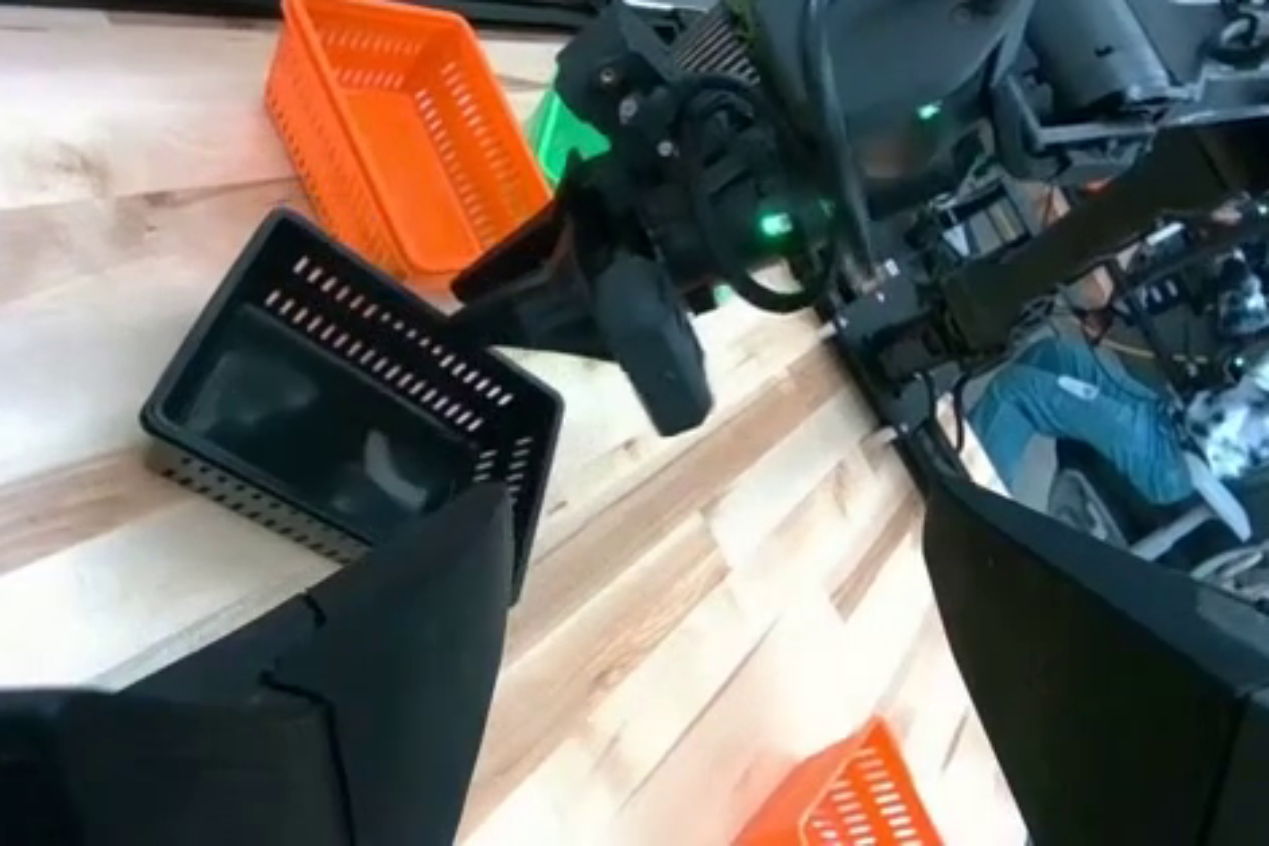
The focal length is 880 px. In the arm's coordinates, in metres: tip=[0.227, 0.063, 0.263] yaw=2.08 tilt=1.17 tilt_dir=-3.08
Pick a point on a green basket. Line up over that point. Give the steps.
Green basket: pixel (542, 130)
Spot straight below the gripper: (34, 808)
Error right in the picture ≈ 0.119 m
Error up in the picture ≈ 0.372 m
Picture right, in the arm's axes = (cos(yaw), sin(yaw)) = (cos(2.08), sin(2.08)) = (-0.487, 0.873)
Picture up, in the arm's axes = (-sin(yaw), cos(yaw)) = (-0.873, -0.487)
Move = error right × picture right + error up × picture up = 0.119 × (-0.487, 0.873) + 0.372 × (-0.873, -0.487) = (-0.383, -0.077) m
New position = tip + move = (0.227, 0.063) + (-0.383, -0.077) = (-0.156, -0.014) m
Length of the move = √((-0.383)² + (-0.077)²) = 0.391 m
Lined up to begin with (within 0.02 m)? 0.391 ≥ 0.02, so no
